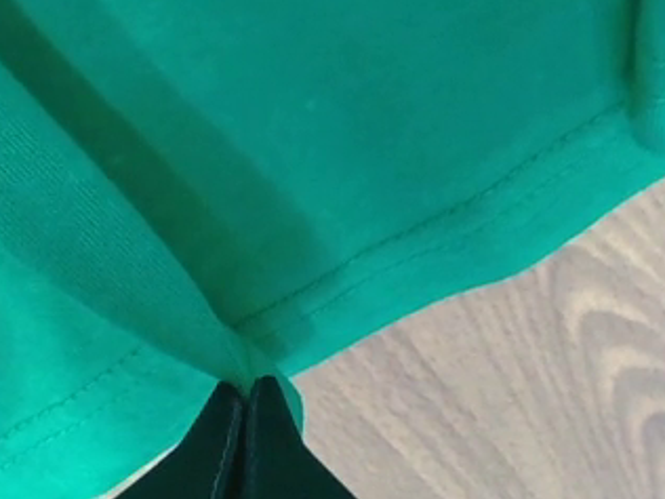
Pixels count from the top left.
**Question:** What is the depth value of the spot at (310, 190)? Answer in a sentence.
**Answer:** The z-distance from the camera to the spot at (310, 190) is 15cm.

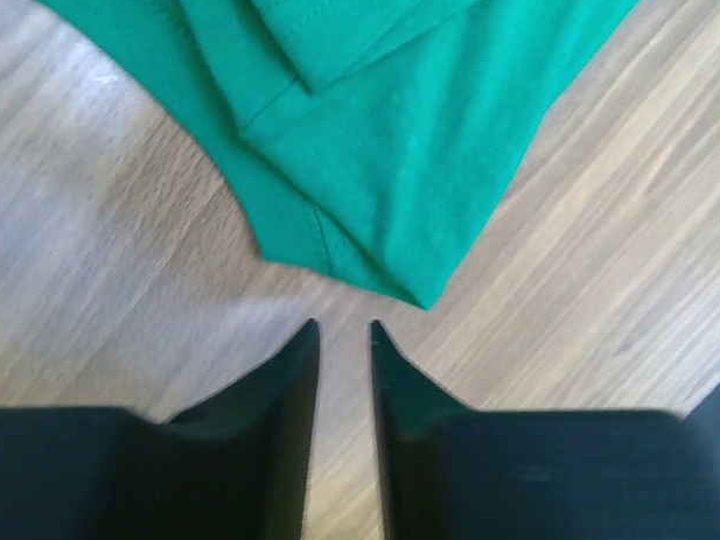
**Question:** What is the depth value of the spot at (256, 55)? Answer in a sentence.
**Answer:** The z-distance from the camera to the spot at (256, 55) is 12cm.

